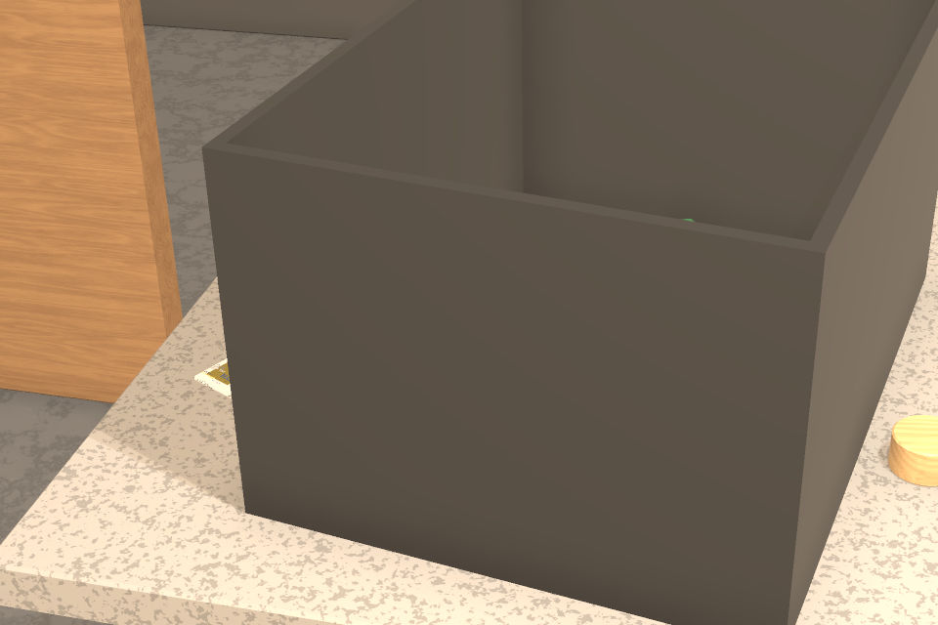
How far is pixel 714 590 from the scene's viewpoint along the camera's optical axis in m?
0.762

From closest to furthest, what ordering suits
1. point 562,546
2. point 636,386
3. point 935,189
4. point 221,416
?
point 636,386
point 562,546
point 221,416
point 935,189

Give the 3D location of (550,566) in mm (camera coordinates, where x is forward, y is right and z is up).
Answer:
(798, 41, -128)

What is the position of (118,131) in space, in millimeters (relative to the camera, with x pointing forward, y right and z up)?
(1951, -432, 224)

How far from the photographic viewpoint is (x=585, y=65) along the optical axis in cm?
109.6

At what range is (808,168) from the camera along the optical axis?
1065mm

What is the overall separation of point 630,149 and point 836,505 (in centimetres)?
35.2

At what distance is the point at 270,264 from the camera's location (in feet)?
2.547

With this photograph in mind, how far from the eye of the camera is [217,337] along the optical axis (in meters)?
1.032

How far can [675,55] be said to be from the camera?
1065mm

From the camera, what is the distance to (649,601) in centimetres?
78.2

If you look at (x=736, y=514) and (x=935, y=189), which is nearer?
(x=736, y=514)

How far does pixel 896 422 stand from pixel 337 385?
345 millimetres

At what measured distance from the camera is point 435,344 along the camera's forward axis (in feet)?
2.489

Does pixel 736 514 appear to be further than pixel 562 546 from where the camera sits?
No

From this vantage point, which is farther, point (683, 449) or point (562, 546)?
point (562, 546)

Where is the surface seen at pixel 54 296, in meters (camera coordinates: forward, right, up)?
(2.108, -0.553, 0.021)

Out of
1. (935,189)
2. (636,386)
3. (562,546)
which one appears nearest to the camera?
(636,386)

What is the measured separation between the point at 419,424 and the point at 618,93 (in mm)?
393

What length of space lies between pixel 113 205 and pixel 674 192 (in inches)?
42.33

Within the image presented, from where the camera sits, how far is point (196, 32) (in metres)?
3.433

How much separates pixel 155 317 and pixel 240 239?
4.398 feet

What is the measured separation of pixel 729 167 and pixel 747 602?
1.348 feet
